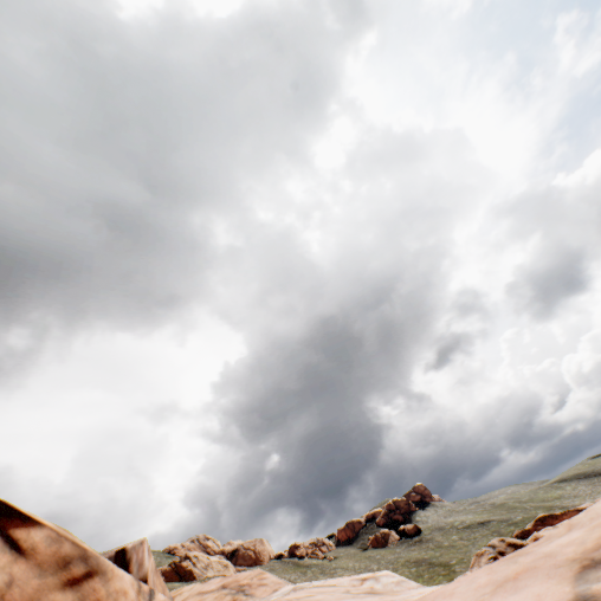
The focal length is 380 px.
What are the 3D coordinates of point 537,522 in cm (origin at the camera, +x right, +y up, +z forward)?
(4520, -4219, 6645)

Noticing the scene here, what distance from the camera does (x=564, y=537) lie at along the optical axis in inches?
135

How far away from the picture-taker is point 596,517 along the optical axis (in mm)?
3445

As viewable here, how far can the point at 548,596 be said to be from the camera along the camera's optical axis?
236 centimetres

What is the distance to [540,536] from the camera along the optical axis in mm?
56296

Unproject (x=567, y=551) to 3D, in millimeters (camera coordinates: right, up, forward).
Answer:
(2354, -2215, 3049)

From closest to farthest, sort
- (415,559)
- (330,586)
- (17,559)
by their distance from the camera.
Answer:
(17,559), (330,586), (415,559)

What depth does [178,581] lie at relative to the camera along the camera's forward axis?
250 ft

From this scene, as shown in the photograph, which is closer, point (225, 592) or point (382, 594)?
point (382, 594)

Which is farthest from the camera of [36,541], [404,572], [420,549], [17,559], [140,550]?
[420,549]

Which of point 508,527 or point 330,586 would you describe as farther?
point 508,527

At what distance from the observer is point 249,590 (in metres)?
21.2

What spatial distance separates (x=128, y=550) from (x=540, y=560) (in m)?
11.5

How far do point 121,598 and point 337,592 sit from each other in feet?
14.5

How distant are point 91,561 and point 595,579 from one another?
760cm

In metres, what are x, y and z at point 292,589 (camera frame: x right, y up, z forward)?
(-0.29, -16.25, 20.44)

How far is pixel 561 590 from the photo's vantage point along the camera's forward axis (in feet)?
7.73

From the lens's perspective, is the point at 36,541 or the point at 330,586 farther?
the point at 330,586

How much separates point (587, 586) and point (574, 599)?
19 centimetres

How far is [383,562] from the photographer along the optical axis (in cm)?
7320

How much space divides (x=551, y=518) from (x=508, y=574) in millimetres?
86451

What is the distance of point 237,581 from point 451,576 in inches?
2067

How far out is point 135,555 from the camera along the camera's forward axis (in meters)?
11.0
